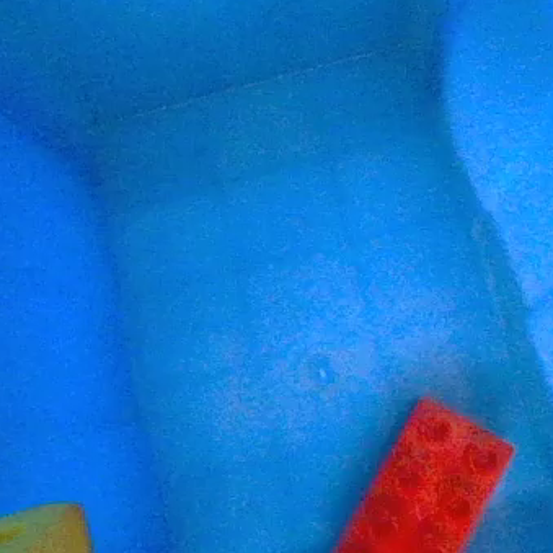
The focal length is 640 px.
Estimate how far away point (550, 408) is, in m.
0.197
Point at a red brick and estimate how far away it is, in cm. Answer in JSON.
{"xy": [420, 513], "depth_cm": 18.8}
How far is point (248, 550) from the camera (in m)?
0.209
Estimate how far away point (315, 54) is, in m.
0.233
